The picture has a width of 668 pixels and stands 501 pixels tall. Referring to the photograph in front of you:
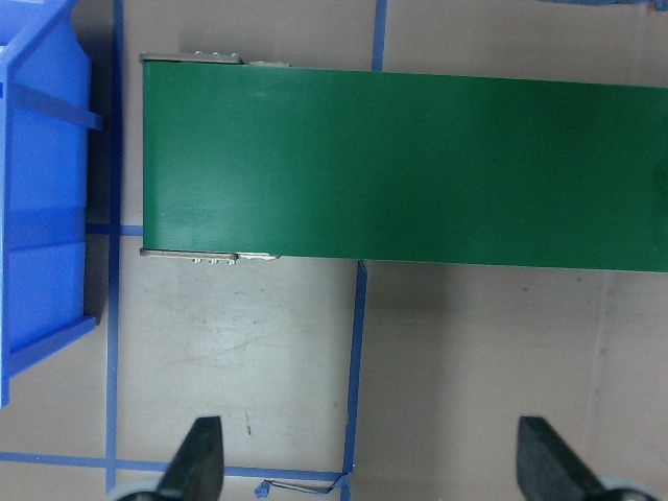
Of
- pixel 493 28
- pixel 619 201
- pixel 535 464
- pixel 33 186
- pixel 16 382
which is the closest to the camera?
pixel 535 464

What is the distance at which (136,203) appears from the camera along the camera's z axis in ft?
1.51

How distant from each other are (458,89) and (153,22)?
28.2 cm

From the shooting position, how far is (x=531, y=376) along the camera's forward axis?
0.48 meters

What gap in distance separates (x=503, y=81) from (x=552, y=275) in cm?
19.6

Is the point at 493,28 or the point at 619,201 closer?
the point at 619,201

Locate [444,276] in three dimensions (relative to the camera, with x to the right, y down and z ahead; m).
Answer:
(0.104, 0.023, 0.471)

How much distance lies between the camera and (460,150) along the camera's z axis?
0.39 metres

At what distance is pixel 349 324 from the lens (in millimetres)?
475

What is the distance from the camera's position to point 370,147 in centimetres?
38.9

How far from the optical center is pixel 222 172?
1.278 ft

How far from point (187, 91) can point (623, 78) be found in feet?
1.29

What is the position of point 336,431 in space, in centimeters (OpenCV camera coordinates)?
(0.0, 18.0, 48.7)

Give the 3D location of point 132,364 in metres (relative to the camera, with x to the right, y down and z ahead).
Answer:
(-0.202, 0.111, 0.477)

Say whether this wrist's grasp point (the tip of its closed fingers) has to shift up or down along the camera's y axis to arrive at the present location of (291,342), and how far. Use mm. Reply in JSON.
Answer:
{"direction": "down", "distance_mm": 32}

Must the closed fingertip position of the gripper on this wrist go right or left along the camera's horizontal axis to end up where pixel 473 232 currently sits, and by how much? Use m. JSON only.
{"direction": "right", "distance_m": 0.100}

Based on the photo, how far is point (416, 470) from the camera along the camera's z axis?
49.3 cm

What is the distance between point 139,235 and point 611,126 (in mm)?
425

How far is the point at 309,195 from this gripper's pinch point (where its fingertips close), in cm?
25.7

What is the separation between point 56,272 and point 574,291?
476 millimetres

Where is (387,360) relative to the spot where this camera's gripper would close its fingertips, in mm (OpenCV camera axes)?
(38, 50, 319)

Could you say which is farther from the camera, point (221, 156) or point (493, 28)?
point (493, 28)

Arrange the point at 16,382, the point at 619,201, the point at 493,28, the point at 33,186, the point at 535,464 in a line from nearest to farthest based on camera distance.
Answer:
the point at 535,464
the point at 33,186
the point at 619,201
the point at 493,28
the point at 16,382

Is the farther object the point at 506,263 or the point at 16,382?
the point at 16,382

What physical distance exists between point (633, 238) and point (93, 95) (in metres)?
0.49

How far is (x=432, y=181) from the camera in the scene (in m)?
0.39

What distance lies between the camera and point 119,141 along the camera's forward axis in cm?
45.3
